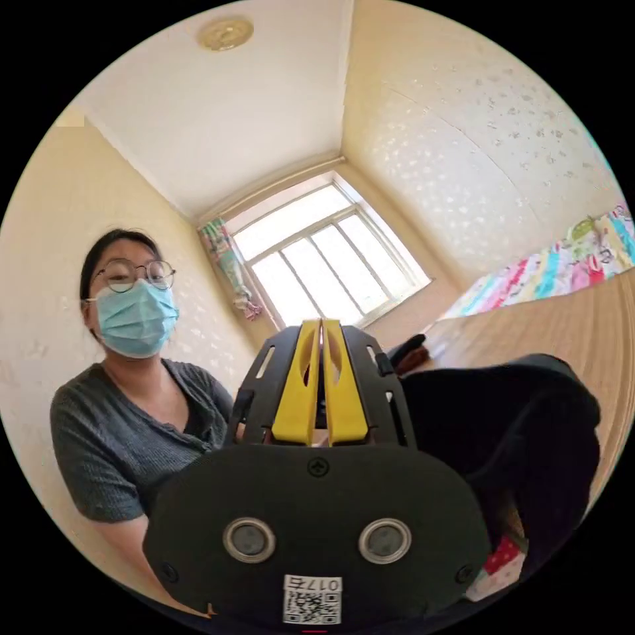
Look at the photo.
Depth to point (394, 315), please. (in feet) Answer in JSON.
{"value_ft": 6.2}
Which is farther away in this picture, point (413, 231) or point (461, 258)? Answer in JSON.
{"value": "point (413, 231)"}
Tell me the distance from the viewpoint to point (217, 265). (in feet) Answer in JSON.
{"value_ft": 6.6}
